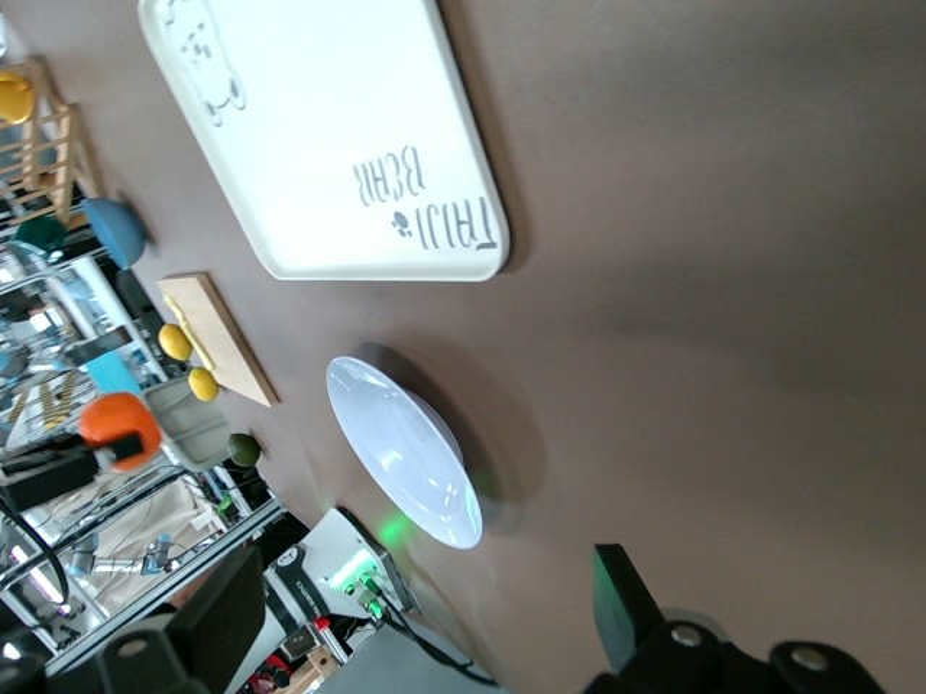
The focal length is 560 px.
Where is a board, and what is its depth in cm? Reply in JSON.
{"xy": [236, 372], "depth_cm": 98.1}
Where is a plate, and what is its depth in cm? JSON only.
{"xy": [407, 447], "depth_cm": 57.4}
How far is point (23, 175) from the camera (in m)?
1.02
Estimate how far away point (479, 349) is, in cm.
40.4
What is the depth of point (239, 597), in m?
0.13
